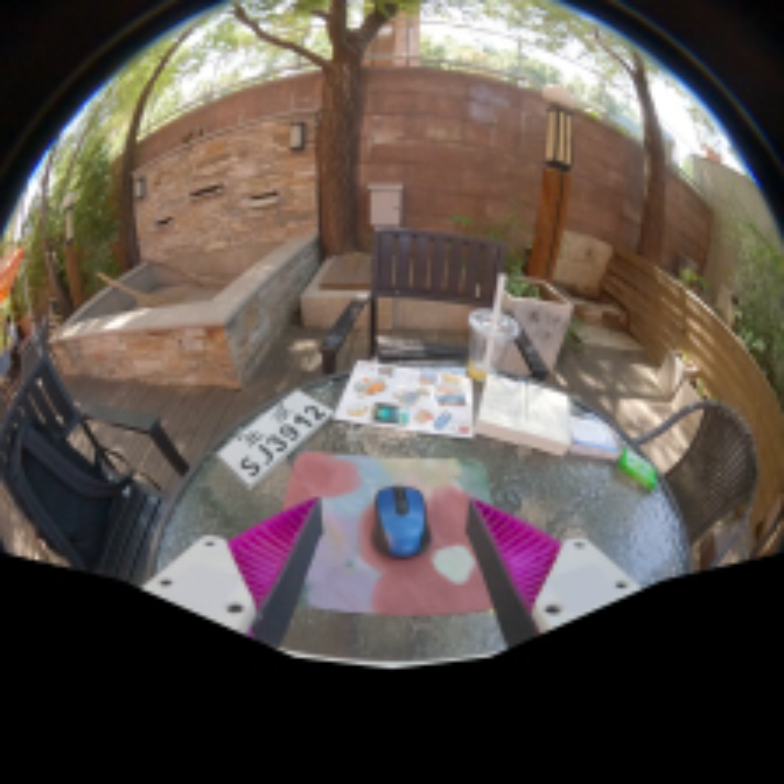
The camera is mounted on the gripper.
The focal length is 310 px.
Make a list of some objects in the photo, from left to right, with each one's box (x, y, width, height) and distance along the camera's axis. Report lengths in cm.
colorful mouse pad: [284, 452, 210, 164]; 28.0 cm
black chair: [322, 228, 228, 154]; 104.1 cm
sticker sheet: [336, 360, 136, 78]; 49.6 cm
blue computer mouse: [371, 486, 59, 70]; 30.6 cm
clear plastic cup: [469, 308, 49, 74]; 49.5 cm
white book: [476, 374, 94, 81]; 44.5 cm
white planter: [504, 276, 70, 95]; 154.1 cm
white book: [570, 413, 53, 49]; 41.9 cm
green plastic package: [620, 448, 38, 42]; 36.5 cm

